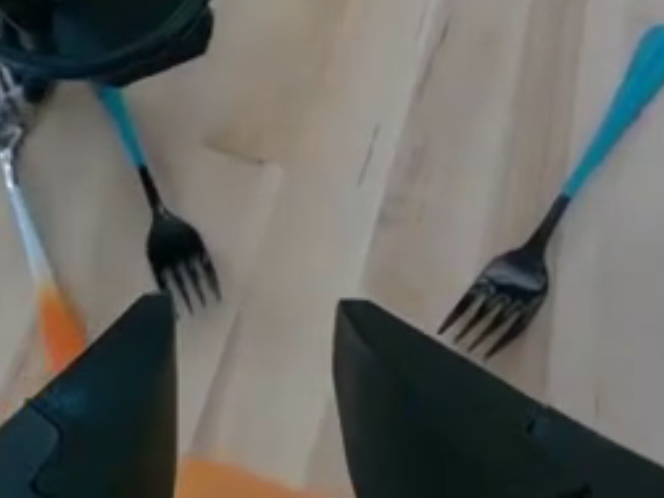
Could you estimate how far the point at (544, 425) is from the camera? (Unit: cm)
I'd estimate 7.7 centimetres.
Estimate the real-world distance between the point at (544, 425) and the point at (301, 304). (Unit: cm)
That's roughly 29.0 centimetres.
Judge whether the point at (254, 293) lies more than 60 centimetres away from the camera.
nope
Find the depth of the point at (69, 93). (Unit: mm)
Around 426 millimetres.
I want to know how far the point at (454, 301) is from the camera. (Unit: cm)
I'd say 36.4 centimetres.
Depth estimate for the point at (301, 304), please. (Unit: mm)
Depth: 366 millimetres.
